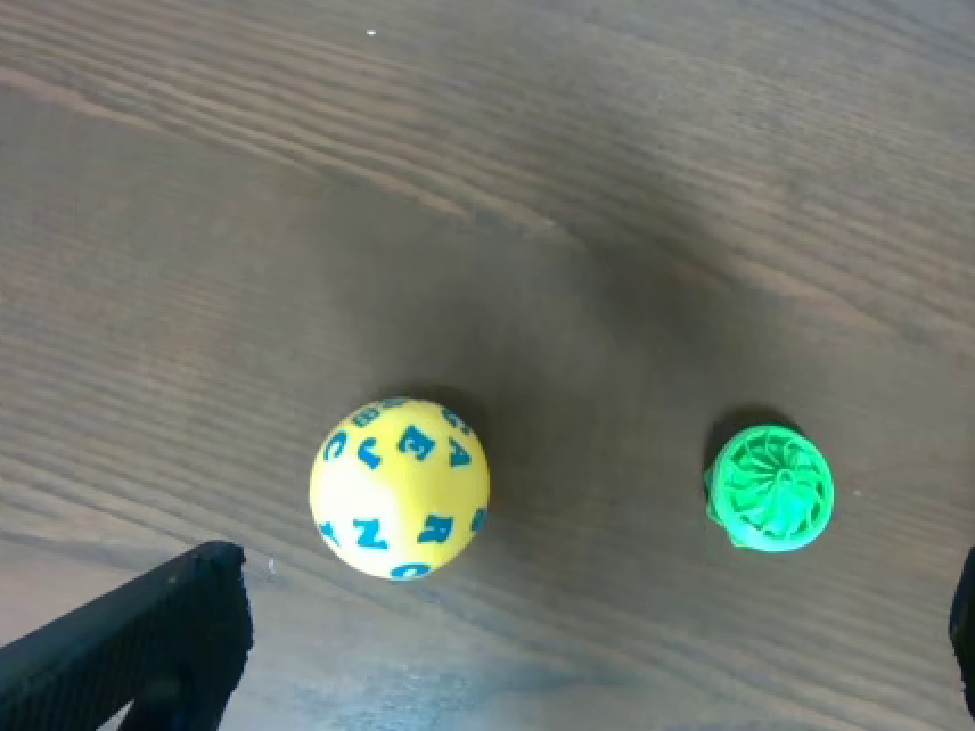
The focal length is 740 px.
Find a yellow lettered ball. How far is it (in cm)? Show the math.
Pixel: (399, 470)
Endpoints: (336, 551), (463, 424)
Size in the image = sqrt((463 - 336)^2 + (551 - 424)^2) = 180 px
True size ≈ 6.2 cm
Distance = focal length * true size / size in the image = 740 * 6.2 / 180 = 25.5 cm
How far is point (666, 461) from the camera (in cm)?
33.2
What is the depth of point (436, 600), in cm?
29.9
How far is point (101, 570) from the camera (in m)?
0.287
